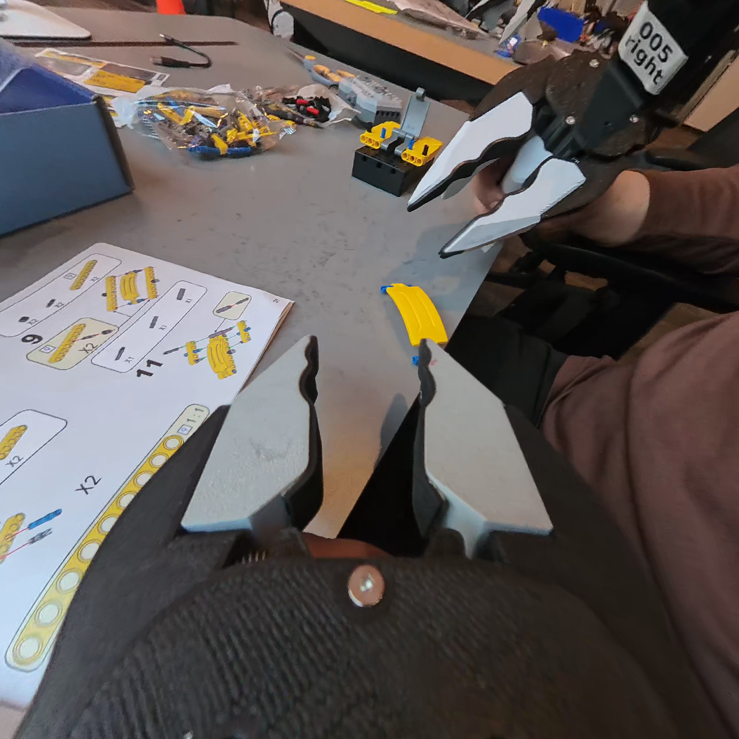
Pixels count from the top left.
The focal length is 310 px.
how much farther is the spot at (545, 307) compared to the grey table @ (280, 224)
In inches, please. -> 21.4
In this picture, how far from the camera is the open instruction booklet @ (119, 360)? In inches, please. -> 5.9
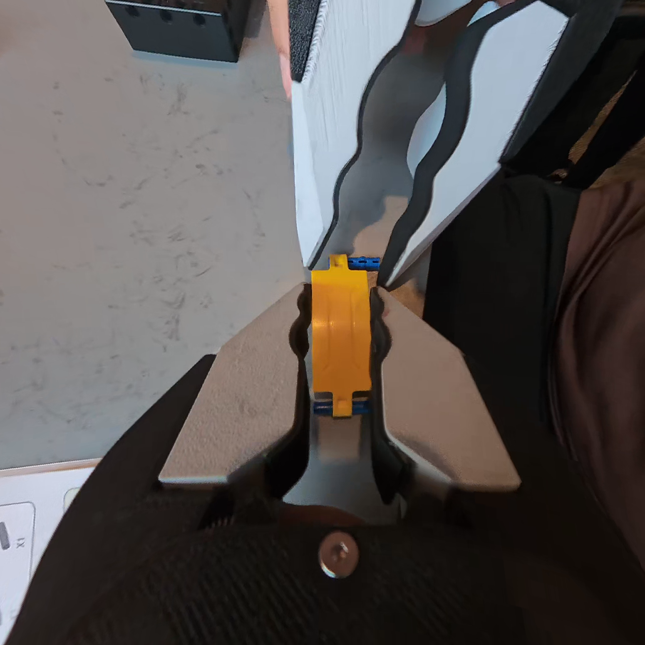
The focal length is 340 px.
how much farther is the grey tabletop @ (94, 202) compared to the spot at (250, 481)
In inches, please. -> 4.1
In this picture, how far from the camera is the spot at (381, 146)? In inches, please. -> 6.7
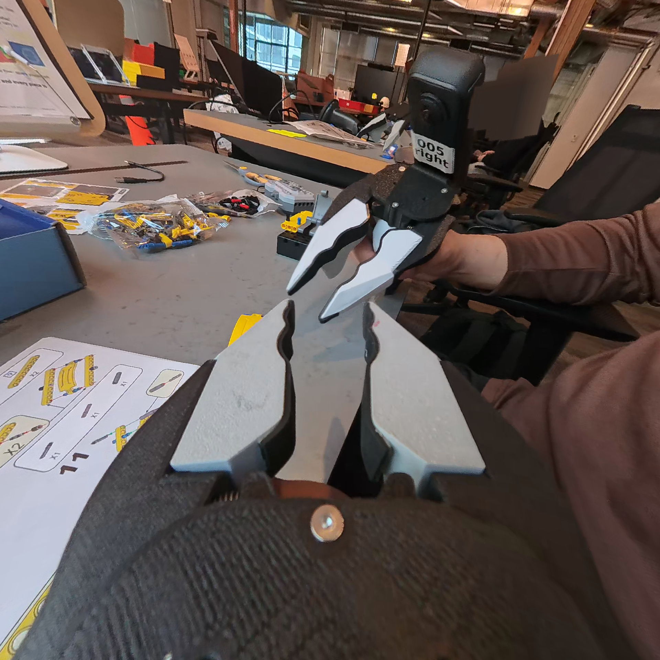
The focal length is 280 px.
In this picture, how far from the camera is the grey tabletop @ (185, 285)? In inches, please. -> 10.8
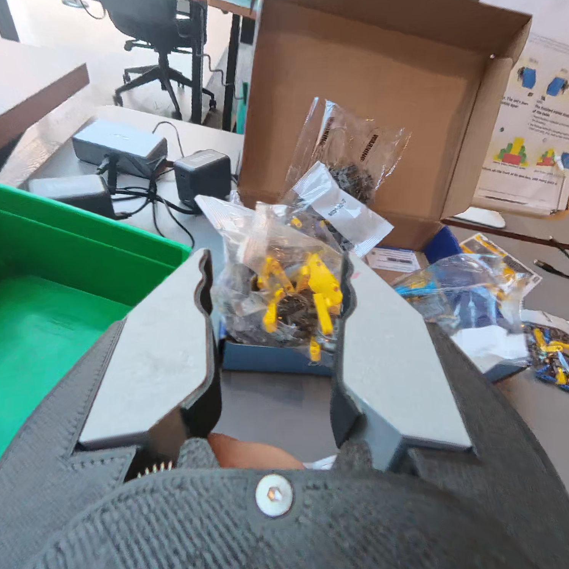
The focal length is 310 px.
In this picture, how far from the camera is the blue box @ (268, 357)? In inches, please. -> 11.1
